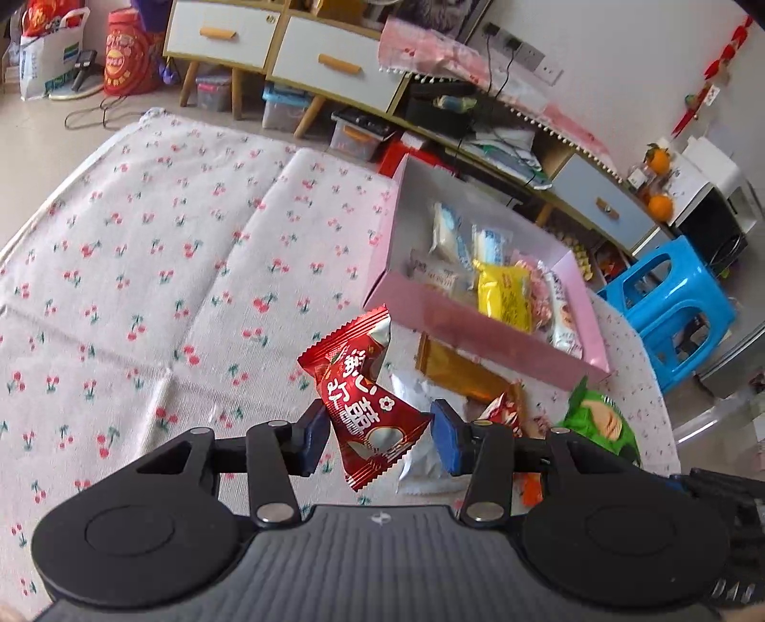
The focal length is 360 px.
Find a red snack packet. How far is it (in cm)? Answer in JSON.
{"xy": [376, 428], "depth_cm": 14.1}
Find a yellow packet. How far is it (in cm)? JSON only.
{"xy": [503, 286], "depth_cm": 29.8}
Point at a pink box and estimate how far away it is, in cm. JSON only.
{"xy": [415, 305], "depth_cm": 25.4}
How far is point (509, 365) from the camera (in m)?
0.297
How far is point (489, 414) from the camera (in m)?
0.228
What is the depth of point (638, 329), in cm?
84.0
